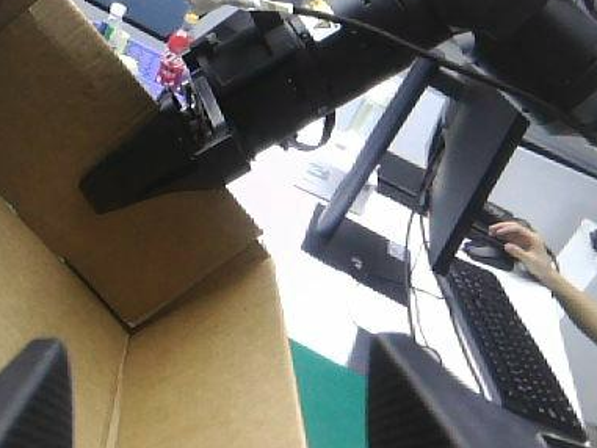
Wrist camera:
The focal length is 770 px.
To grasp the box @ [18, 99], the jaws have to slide left.
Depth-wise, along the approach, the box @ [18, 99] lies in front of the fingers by 307 mm.
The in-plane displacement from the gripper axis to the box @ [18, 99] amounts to 104 mm left and 32 mm down.
